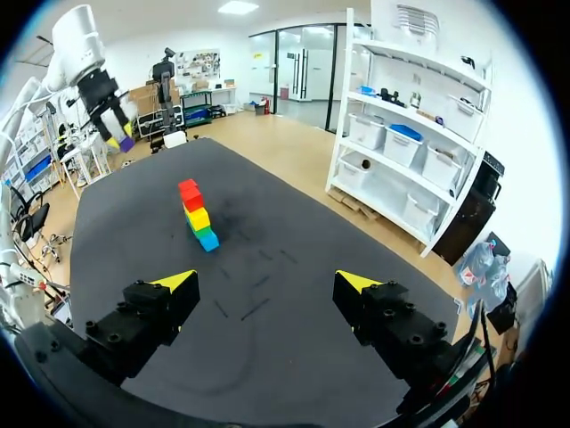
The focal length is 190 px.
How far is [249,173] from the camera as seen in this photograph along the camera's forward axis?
23.41 inches

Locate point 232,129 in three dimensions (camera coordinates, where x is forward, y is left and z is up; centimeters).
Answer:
(323.6, 74.4, 144.9)

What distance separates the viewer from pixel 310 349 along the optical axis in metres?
0.221

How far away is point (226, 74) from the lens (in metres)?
3.727

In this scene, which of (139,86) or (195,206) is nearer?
(195,206)

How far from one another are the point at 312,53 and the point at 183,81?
287.7 cm

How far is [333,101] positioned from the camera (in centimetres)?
294.5

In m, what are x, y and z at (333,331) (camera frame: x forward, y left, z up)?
(0.243, -0.097, -0.197)

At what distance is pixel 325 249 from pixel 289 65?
169.40 inches

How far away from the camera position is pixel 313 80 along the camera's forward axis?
3.015 metres

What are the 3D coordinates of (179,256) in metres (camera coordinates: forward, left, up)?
(0.343, 0.191, -0.099)

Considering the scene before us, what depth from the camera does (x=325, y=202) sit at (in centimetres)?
166.4

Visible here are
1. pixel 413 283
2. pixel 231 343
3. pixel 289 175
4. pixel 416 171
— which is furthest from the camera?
pixel 289 175

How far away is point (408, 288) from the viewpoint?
11.37 inches

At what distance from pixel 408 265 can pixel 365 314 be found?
1.255 feet

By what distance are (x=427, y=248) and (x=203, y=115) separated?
453.3 cm

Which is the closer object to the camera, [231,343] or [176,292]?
[176,292]

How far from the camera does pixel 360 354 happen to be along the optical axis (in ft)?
0.674

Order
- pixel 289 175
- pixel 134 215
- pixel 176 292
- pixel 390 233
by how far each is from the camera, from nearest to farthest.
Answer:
pixel 176 292
pixel 134 215
pixel 390 233
pixel 289 175

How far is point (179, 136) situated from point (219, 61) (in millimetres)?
2746

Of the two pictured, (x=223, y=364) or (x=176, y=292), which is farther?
(x=223, y=364)

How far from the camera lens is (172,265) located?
32.4 cm

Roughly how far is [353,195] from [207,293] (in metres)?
1.507
